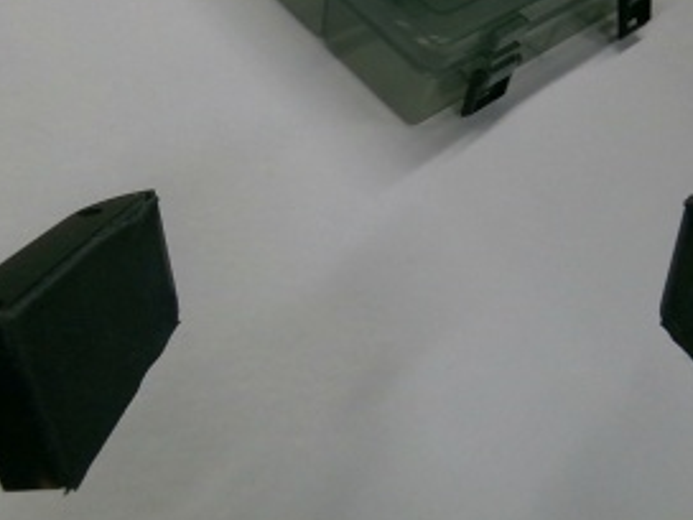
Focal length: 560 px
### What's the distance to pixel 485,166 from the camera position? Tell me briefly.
238 mm or so.

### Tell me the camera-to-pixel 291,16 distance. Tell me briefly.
The depth is 270 mm.

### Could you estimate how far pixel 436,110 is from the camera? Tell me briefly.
Approximately 247 mm.

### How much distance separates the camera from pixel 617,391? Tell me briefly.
It's roughly 193 mm from the lens.

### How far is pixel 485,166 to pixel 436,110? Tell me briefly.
About 34 mm.

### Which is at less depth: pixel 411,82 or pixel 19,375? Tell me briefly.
Pixel 19,375, by the look of it.

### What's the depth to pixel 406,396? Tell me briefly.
Close to 182 mm.

